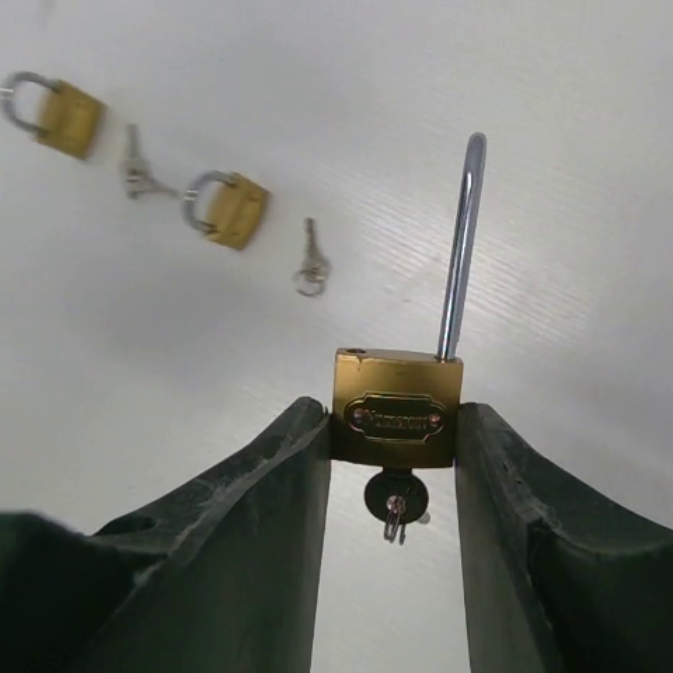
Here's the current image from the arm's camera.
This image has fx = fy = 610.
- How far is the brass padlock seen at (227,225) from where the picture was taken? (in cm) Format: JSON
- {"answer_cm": 30.6}
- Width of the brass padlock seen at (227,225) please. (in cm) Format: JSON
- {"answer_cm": 3.4}
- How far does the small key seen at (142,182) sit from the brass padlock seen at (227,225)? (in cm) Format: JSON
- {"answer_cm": 8.2}
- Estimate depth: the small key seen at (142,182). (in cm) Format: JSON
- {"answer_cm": 34.8}
